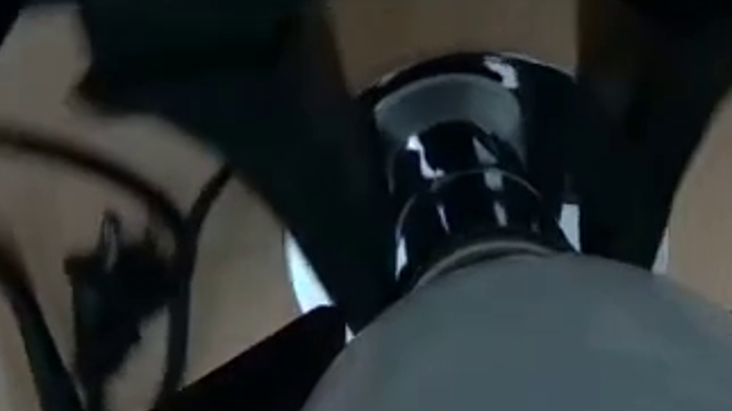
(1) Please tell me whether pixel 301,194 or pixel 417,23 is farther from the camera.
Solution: pixel 417,23
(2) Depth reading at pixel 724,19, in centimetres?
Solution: 9 cm
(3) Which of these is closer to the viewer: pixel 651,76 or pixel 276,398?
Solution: pixel 276,398
